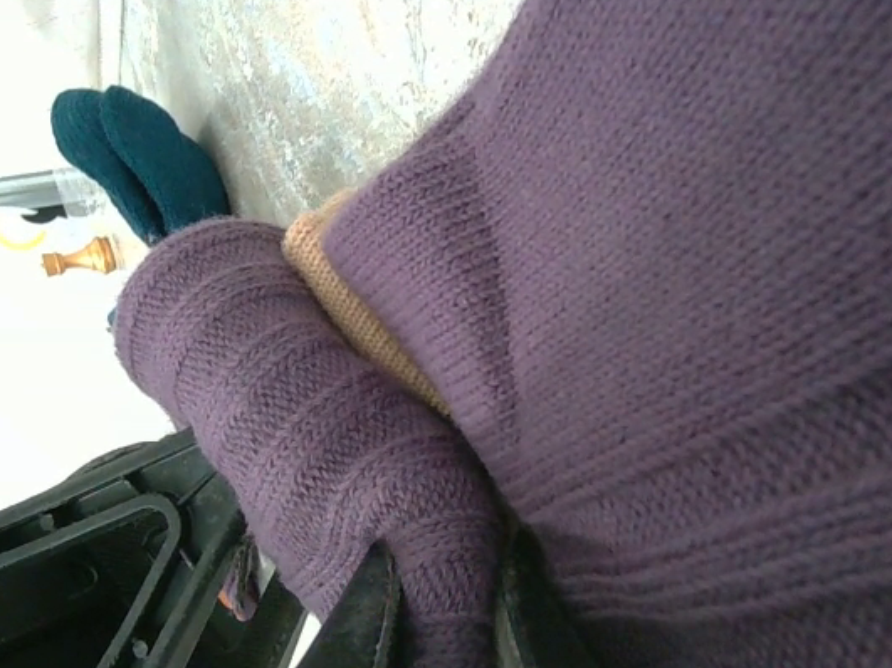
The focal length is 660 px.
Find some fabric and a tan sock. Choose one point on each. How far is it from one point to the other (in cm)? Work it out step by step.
Fabric: pixel (335, 460), depth: about 9.5 cm
Tan sock: pixel (301, 245), depth: about 11.1 cm
Offset across the image: about 3.4 cm
Depth offset = 11.1 - 9.5 = 1.6 cm
Distance = sqrt(offset across the image^2 + depth offset^2) = sqrt(3.4^2 + 1.6^2) = 3.8 cm
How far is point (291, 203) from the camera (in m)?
0.16
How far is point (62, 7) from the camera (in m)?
0.23
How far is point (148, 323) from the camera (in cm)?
11.0
